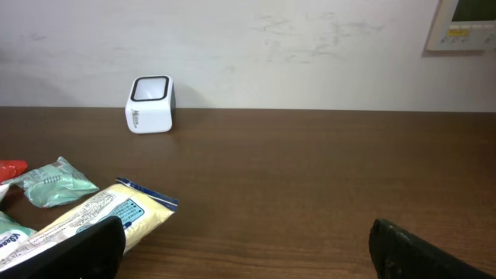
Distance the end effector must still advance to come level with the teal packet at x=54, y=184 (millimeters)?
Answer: 209 millimeters forward.
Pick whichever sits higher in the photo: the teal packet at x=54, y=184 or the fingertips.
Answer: In the photo, the teal packet at x=54, y=184 appears higher than the fingertips.
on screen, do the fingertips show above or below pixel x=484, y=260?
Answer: The fingertips appear above pixel x=484, y=260 in the image.
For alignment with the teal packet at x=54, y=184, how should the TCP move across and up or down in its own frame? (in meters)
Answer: Move 0.262 meters left and 0.127 meters down.
